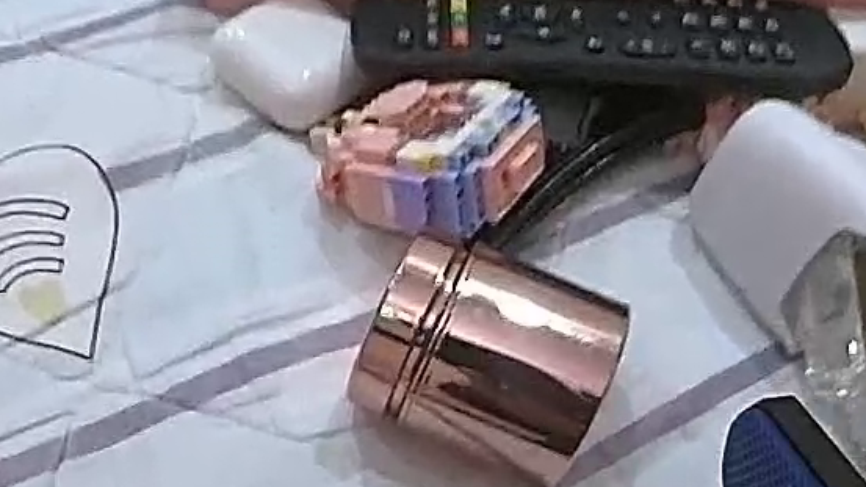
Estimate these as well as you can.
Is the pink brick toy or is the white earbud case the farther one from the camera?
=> The white earbud case
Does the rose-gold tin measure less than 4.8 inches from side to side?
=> Yes
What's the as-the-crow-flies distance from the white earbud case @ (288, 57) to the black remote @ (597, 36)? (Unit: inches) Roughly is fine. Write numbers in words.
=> Three inches
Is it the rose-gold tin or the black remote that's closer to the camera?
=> The rose-gold tin
